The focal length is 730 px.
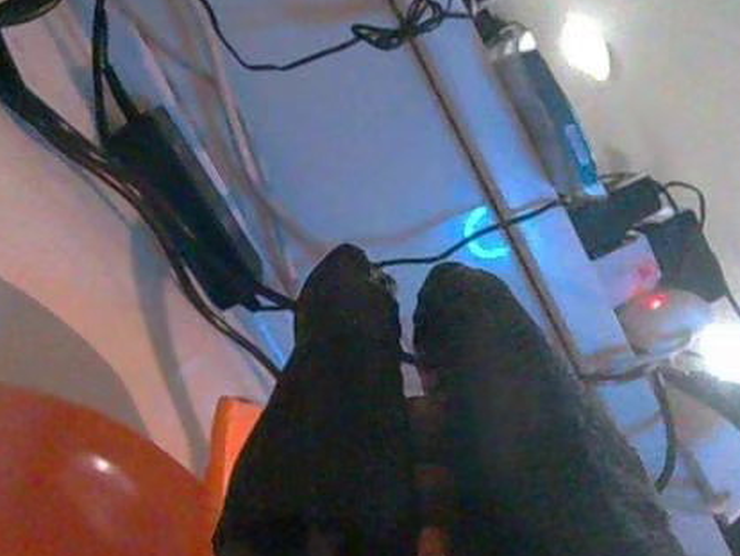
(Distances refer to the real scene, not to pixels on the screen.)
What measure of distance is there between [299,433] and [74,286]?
238 mm

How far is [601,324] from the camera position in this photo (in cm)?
52.9

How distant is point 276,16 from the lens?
461 millimetres

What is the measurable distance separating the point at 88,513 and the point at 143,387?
9.7cm

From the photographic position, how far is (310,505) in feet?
0.196

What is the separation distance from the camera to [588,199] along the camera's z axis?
48.4 centimetres

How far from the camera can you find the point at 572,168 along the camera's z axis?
47.4cm

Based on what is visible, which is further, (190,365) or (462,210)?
(462,210)

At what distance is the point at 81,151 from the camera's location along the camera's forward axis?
331mm

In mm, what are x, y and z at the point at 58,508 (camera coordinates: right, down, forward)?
(-84, 62, 193)

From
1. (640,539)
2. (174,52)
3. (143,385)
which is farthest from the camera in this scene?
(174,52)

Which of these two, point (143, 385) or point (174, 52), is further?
point (174, 52)

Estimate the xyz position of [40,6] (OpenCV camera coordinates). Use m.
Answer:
(-0.134, -0.110, 0.282)

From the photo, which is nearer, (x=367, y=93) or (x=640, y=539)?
(x=640, y=539)

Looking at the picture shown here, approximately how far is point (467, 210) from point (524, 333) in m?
0.431

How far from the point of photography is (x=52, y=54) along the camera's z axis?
35.8 centimetres

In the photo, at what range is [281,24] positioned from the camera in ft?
1.517

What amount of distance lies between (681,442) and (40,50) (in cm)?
50.8

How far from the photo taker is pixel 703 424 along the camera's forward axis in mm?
562

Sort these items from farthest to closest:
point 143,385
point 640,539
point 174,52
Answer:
point 174,52 → point 143,385 → point 640,539

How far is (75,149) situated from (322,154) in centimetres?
19.2

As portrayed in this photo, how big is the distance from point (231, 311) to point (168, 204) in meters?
0.087

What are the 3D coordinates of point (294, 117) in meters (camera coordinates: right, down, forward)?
(-0.051, -0.108, 0.478)
